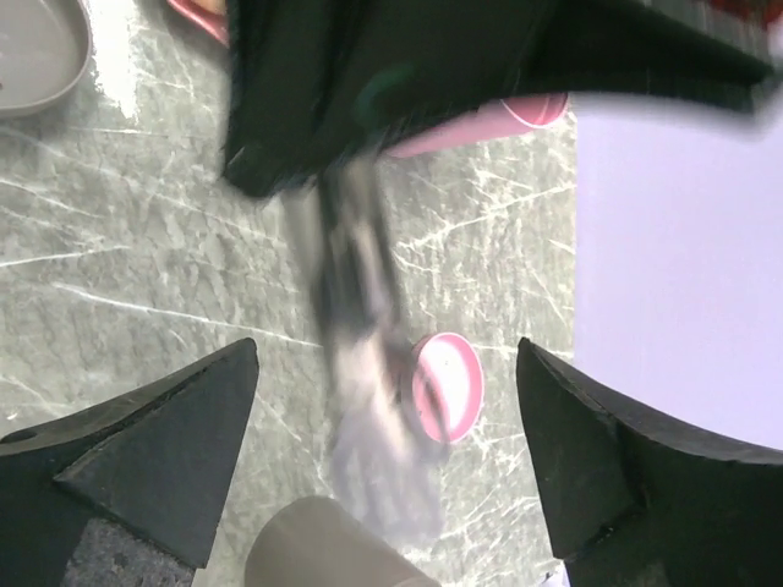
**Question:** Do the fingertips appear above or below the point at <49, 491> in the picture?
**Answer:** Above.

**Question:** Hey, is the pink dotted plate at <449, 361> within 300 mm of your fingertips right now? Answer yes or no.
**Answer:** No.

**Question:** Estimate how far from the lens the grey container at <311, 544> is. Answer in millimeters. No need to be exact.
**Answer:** 374 mm.

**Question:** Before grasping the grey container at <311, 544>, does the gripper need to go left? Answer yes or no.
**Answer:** Yes.

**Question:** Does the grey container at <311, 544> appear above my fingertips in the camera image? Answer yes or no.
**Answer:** No.

